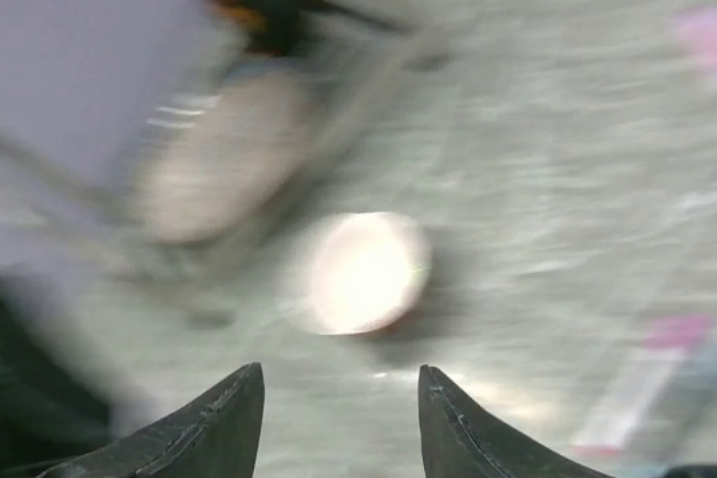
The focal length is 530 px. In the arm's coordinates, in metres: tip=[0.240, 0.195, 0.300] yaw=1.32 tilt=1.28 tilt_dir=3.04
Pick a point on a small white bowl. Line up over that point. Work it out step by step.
Small white bowl: at (367, 269)
Going straight down, the gripper lands at: (521, 464)
Error right in the image ~ -0.121 m
Error up in the image ~ 0.181 m
Image right, in the arm's axes = (cos(yaw), sin(yaw)) = (cos(1.32), sin(1.32)) = (0.248, 0.969)
Image up, in the arm's axes = (-sin(yaw), cos(yaw)) = (-0.969, 0.248)
Move = error right * image right + error up * image up = -0.121 * (0.248, 0.969) + 0.181 * (-0.969, 0.248) = (-0.205, -0.072) m
New position = tip + move = (0.240, 0.195) + (-0.205, -0.072) = (0.035, 0.123) m
Distance to move = sqrt((-0.205)**2 + (-0.072)**2) = 0.217 m
Lined up before the move (within 0.02 m)? 0.217 >= 0.02, so no
